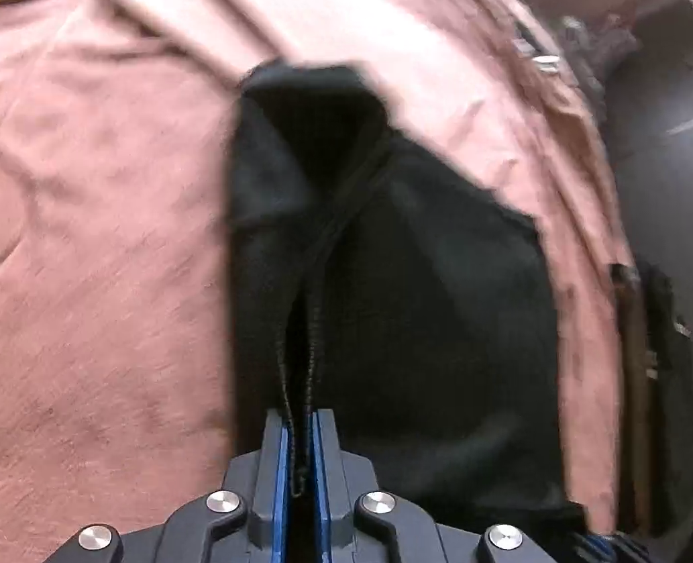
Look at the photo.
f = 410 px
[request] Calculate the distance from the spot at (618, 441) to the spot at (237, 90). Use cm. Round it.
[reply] 52 centimeters
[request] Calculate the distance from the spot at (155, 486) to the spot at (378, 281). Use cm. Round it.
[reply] 13 centimeters
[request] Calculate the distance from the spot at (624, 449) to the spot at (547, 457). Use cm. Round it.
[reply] 26 centimeters
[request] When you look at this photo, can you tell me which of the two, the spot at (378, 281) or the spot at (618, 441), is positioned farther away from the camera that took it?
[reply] The spot at (618, 441)
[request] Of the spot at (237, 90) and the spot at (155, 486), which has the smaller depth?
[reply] The spot at (155, 486)
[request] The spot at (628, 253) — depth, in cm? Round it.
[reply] 64 centimeters
